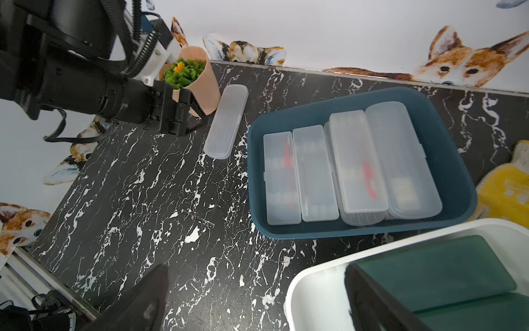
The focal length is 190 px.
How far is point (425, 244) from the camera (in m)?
0.275
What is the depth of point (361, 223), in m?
0.322
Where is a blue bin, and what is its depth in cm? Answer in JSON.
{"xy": [454, 183], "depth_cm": 29.0}
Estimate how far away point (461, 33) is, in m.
0.359
